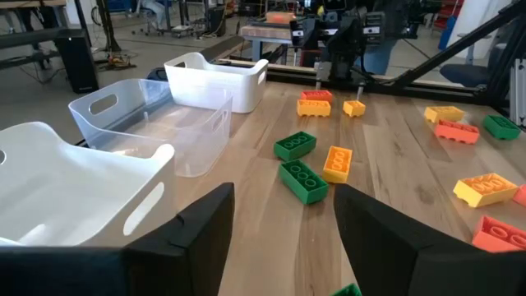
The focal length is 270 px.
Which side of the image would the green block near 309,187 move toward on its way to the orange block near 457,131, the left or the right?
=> right
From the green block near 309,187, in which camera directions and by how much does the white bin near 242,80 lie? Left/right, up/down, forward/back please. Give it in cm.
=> 9.6 left, 17.5 up, 18.4 forward
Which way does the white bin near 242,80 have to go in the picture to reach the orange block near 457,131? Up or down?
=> down
